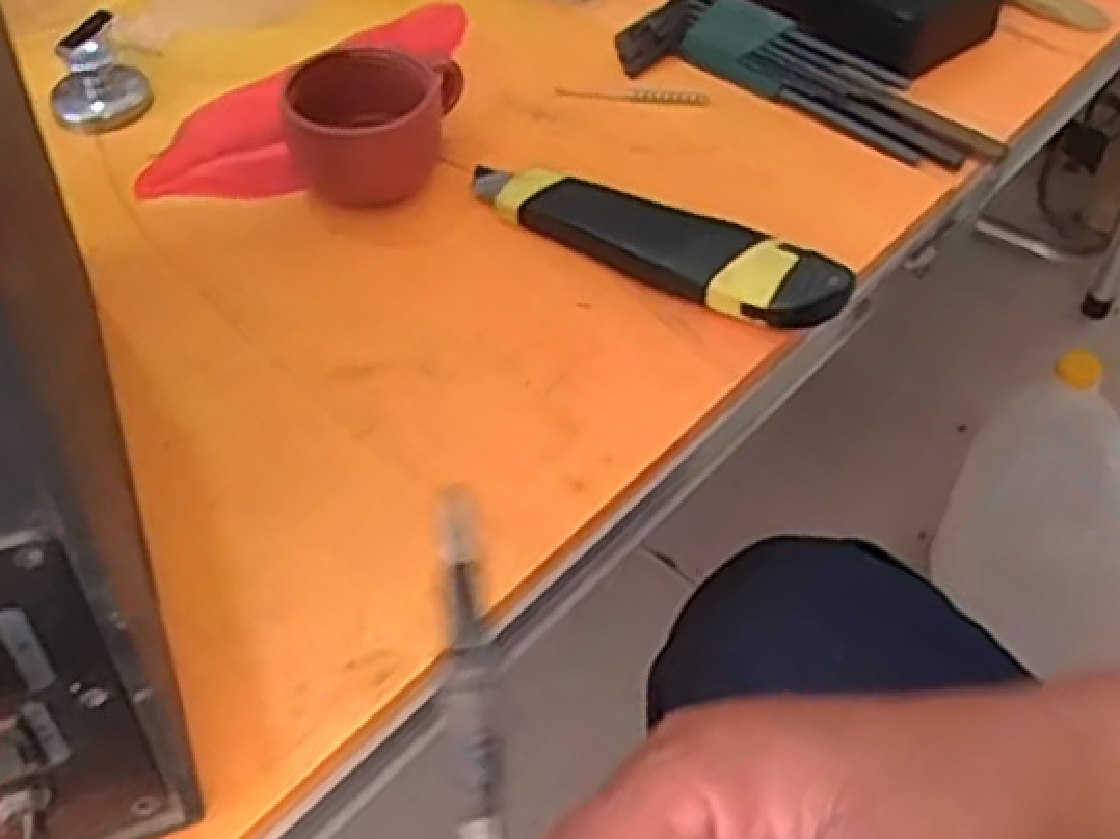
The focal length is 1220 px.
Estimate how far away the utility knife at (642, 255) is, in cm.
49.0
